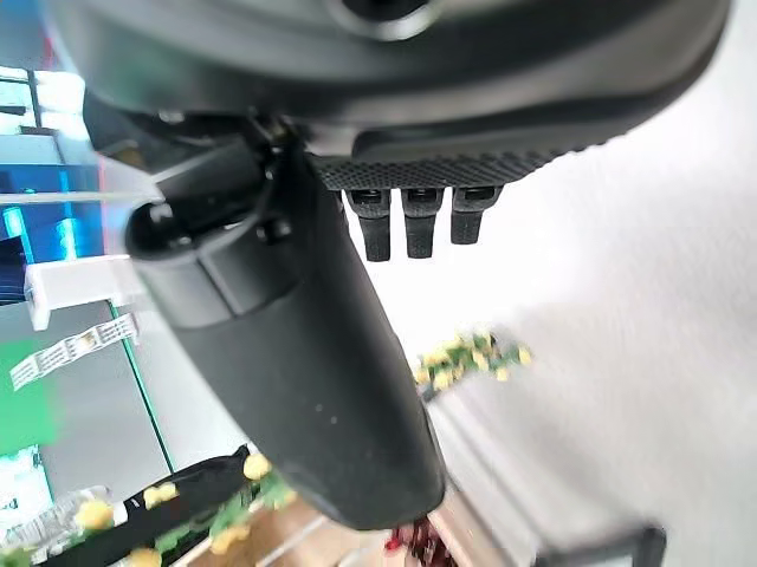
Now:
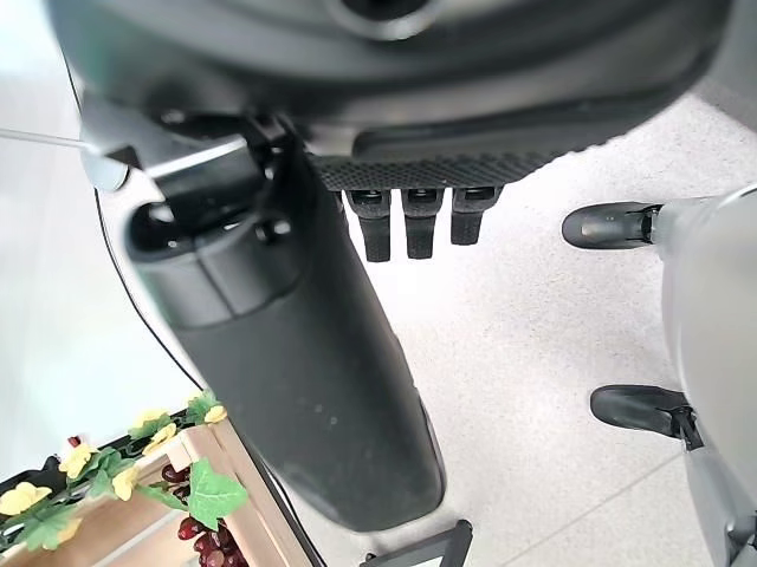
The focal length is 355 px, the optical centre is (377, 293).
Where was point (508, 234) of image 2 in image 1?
[677, 191]
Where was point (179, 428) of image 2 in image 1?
hidden
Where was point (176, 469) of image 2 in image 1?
hidden
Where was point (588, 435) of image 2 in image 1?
out of view
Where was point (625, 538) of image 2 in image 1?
out of view
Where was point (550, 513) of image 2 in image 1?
out of view
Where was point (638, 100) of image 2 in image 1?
on the gripper
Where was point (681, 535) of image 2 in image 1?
out of view
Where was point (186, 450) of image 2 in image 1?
hidden
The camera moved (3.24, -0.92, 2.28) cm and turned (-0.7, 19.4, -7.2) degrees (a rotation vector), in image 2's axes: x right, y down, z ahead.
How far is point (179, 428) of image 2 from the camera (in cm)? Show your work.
Match in image 1: hidden, so can't triangulate
Depth ≈ 46.9 cm
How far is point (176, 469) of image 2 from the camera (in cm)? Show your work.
Match in image 1: hidden, so can't triangulate
Depth ≈ 41.9 cm
